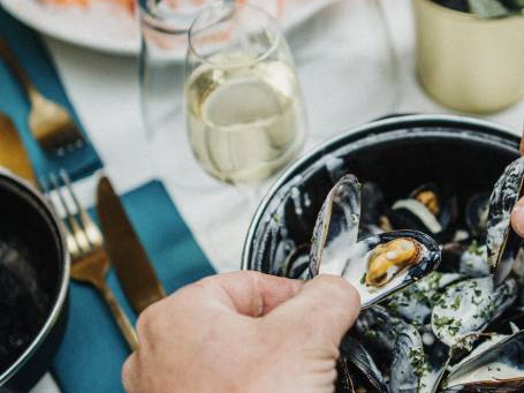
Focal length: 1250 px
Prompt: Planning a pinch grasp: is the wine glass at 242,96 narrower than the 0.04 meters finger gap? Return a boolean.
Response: False

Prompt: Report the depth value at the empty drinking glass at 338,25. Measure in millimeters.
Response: 748 millimeters

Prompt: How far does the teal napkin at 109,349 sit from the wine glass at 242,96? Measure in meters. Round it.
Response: 0.14 meters

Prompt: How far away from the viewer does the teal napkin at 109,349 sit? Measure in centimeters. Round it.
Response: 61 centimeters

